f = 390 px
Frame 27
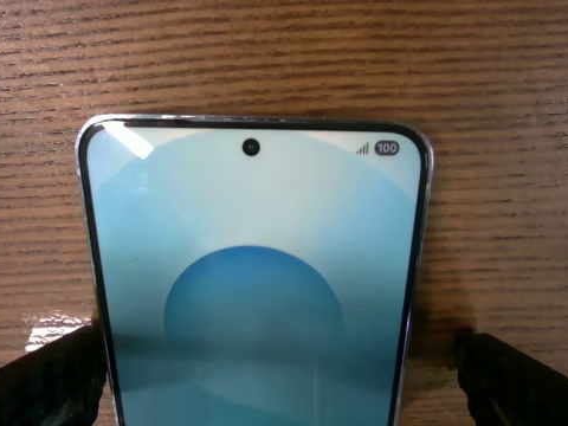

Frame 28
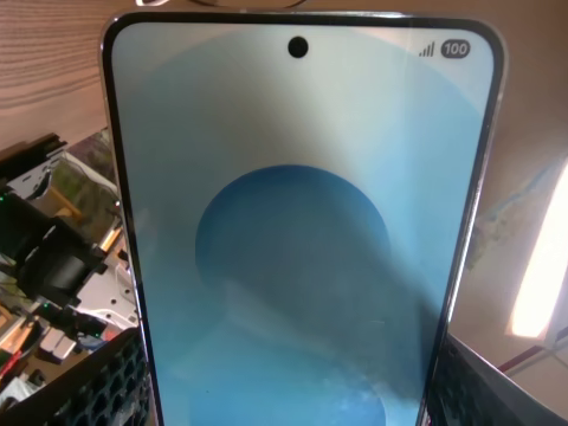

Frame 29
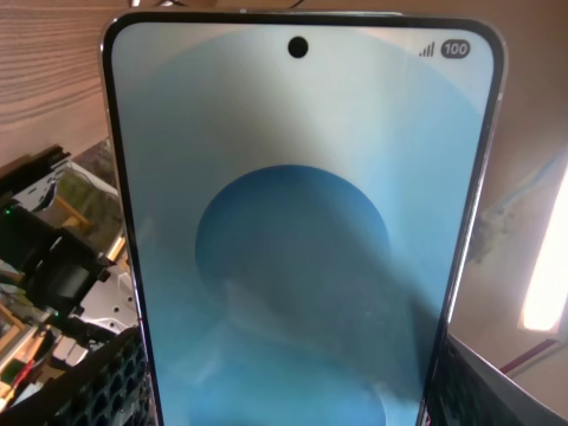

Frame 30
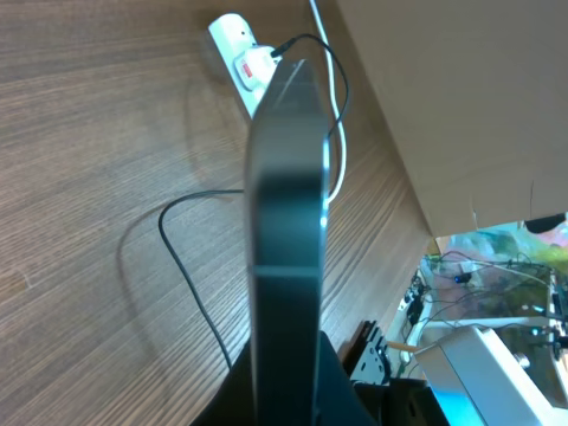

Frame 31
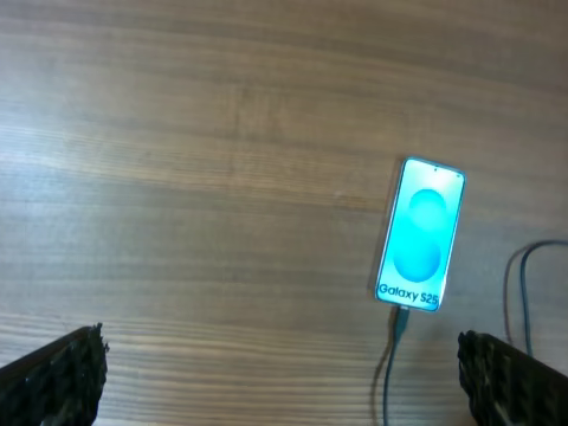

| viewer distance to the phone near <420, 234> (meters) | 0.38 |
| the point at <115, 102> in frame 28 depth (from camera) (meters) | 0.07 |
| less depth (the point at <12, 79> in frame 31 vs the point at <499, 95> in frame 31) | point at <12, 79> in frame 31 |
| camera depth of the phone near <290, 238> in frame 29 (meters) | 0.08 |
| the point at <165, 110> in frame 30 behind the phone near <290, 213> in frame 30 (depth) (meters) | 0.39 |
